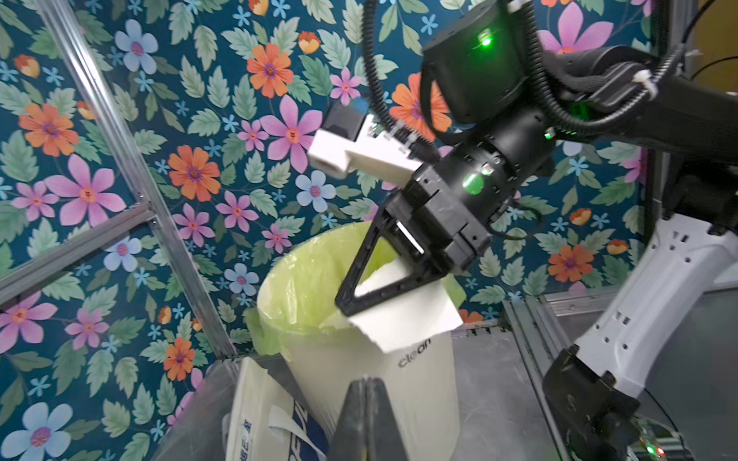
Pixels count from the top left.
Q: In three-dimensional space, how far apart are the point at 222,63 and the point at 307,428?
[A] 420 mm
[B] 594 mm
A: [B]
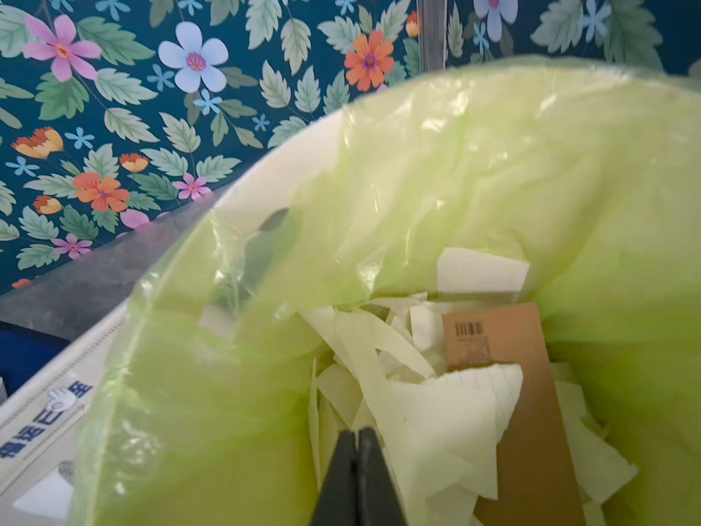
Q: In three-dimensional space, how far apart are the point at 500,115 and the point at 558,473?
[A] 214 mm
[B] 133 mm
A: [A]
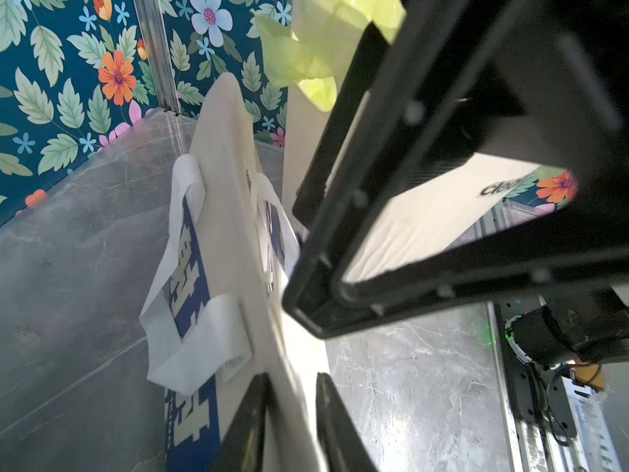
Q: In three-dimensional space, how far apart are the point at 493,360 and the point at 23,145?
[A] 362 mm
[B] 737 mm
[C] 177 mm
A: [B]
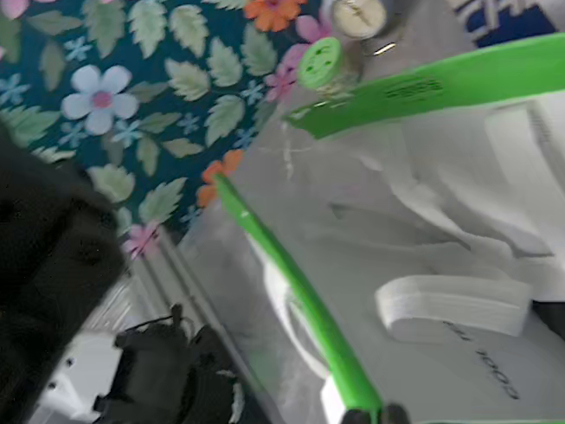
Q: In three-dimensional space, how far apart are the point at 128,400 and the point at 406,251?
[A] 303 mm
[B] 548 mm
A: [A]
